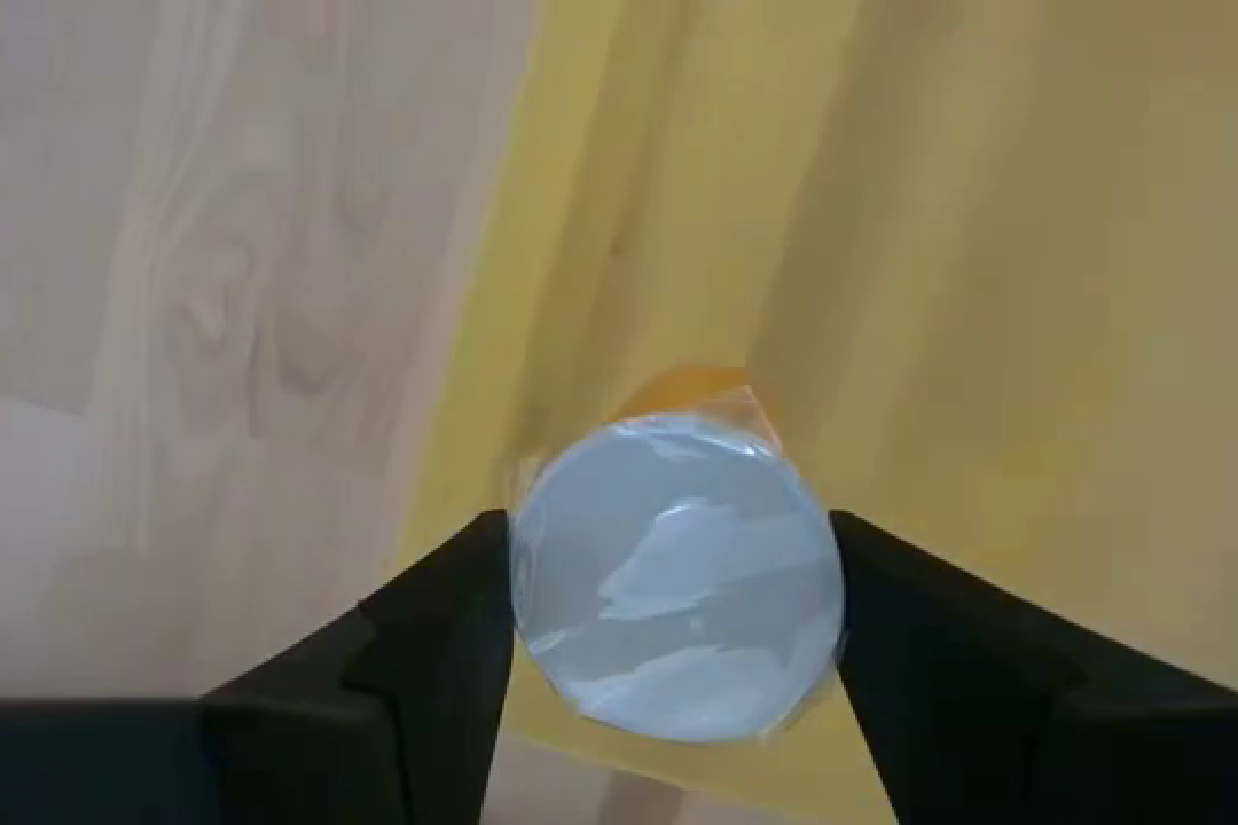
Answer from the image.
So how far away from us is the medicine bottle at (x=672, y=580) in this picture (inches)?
3.7 inches
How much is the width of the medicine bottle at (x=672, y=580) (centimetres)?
4.3 centimetres
